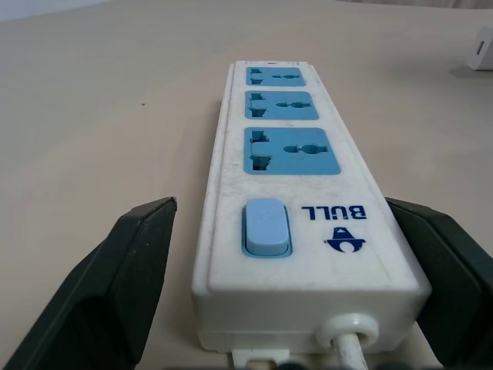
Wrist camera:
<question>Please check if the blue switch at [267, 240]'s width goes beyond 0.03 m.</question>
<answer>No</answer>
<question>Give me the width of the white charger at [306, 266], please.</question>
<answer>That'd be about 6 cm.</answer>
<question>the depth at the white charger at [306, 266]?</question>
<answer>About 7 cm.</answer>
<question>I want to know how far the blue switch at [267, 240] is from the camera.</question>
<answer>Its depth is about 8 cm.</answer>
